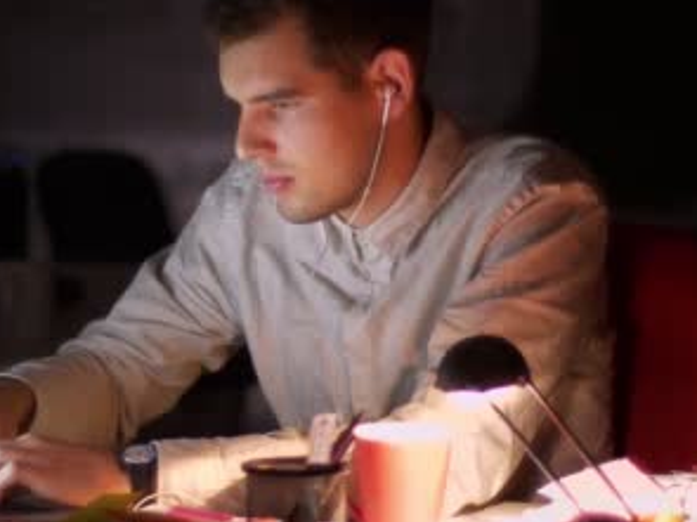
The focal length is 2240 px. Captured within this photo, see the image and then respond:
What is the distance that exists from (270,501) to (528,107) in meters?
4.33

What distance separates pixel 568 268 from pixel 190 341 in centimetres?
59

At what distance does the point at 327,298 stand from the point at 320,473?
71 cm

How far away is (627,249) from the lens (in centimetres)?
272

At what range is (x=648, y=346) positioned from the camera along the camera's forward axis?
268 cm

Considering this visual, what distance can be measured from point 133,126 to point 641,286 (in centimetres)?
442

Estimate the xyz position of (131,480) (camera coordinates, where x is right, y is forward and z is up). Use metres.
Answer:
(-0.23, 2.42, -0.24)

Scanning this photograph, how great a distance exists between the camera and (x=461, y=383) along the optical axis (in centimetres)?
205

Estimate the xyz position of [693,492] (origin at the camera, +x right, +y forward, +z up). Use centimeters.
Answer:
(35, 231, -23)

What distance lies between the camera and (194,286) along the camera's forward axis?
2957mm

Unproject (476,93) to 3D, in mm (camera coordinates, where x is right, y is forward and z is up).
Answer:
(368, 6494, 485)

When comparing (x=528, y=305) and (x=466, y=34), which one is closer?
(x=528, y=305)

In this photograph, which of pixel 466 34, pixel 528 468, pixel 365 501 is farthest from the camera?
pixel 466 34

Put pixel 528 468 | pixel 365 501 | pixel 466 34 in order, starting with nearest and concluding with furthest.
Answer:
pixel 365 501, pixel 528 468, pixel 466 34

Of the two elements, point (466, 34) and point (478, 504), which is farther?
point (466, 34)

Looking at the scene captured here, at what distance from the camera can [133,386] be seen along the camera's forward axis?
2871 millimetres

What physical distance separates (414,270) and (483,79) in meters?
3.80

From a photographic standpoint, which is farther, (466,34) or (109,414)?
(466,34)

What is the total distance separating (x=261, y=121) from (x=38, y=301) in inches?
36.8

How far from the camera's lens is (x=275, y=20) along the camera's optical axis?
2.61 meters

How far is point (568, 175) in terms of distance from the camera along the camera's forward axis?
104 inches

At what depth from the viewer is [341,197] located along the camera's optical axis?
2.67 meters

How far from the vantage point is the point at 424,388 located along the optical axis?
2.53 meters
